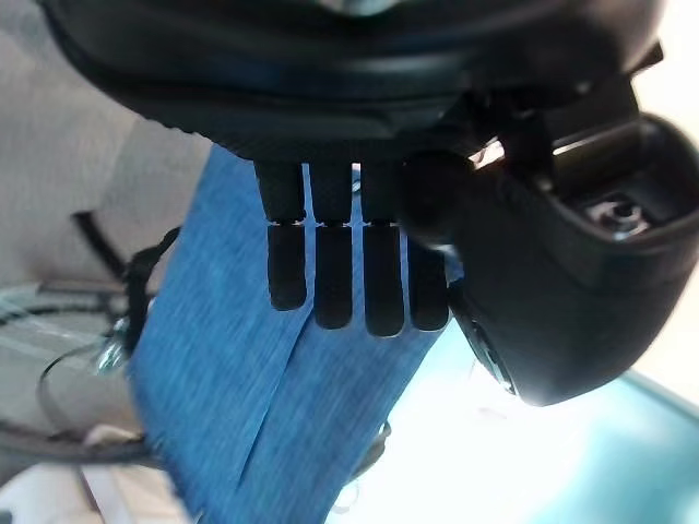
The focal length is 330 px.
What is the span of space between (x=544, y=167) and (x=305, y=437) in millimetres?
205

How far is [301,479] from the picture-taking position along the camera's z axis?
0.675 feet

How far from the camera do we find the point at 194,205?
28.3cm

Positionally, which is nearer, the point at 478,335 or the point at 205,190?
the point at 478,335

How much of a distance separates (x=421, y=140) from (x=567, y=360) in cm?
4.9

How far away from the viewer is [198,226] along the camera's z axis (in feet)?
0.916

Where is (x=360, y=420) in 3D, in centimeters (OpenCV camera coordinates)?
(-0.4, 8.2, 18.3)

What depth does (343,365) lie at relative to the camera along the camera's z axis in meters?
0.192

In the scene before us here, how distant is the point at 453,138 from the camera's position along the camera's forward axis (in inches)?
2.54

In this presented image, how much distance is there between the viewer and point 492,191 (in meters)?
0.062

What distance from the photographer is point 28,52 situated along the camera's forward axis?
48.8 centimetres

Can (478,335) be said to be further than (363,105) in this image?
Yes

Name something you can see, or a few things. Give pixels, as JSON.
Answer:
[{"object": "blue cloth", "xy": [217, 372]}]

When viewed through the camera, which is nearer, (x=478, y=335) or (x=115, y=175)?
(x=478, y=335)

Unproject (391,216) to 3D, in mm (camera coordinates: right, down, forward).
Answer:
(9, -22, 126)

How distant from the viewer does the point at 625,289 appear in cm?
4.9

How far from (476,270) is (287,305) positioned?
0.085 meters

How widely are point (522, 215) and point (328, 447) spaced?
184mm
